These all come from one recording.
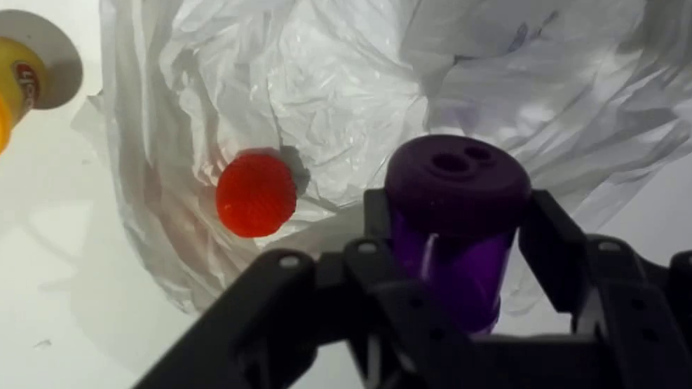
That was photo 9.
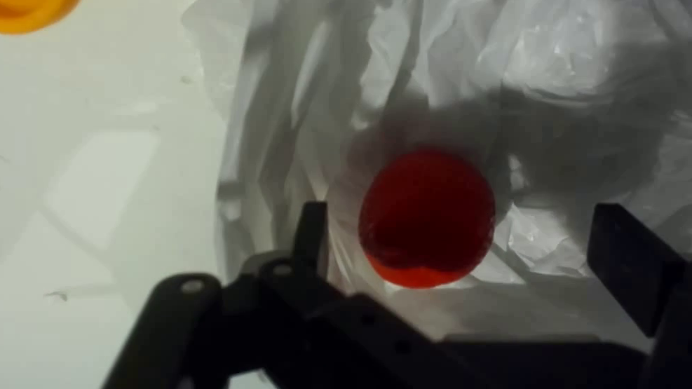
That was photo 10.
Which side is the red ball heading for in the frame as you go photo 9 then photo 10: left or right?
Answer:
right
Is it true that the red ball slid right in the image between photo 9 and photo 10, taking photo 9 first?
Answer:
yes
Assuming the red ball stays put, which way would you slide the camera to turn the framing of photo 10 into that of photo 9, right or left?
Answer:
right
